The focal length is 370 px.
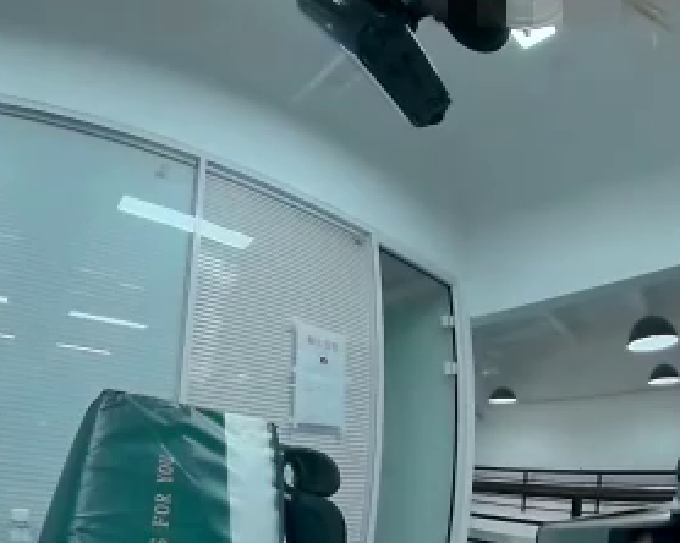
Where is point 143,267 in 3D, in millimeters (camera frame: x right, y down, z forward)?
(-709, -44, 1270)

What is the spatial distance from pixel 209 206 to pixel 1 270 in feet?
3.01

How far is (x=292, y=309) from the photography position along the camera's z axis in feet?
5.67

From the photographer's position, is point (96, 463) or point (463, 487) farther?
point (463, 487)

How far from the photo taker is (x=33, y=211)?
104.0cm

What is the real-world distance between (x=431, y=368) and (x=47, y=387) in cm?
238.3

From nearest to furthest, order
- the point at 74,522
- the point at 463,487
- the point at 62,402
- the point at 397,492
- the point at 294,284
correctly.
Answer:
the point at 74,522 → the point at 62,402 → the point at 294,284 → the point at 397,492 → the point at 463,487

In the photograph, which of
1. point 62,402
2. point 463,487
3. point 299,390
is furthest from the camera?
point 463,487

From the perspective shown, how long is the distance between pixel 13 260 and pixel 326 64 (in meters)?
1.94

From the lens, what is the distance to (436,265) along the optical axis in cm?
282.7

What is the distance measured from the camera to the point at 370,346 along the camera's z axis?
203.7 cm

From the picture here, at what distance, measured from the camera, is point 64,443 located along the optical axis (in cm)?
83.0

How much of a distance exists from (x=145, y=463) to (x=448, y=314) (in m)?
2.93

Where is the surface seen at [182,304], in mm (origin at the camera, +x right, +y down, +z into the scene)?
(-580, 108, 1329)

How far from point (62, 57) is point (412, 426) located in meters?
2.83

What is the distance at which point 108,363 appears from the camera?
103.9 centimetres

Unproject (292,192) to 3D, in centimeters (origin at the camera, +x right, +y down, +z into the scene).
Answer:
(-22.6, -40.9, 199.3)

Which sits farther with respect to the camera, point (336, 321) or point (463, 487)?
point (463, 487)

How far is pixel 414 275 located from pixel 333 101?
1.23 m

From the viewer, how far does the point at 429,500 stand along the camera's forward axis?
2.25 metres

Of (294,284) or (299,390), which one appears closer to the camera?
(299,390)

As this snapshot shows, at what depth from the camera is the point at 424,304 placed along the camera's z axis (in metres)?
2.85

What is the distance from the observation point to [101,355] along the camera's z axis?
103.0 centimetres
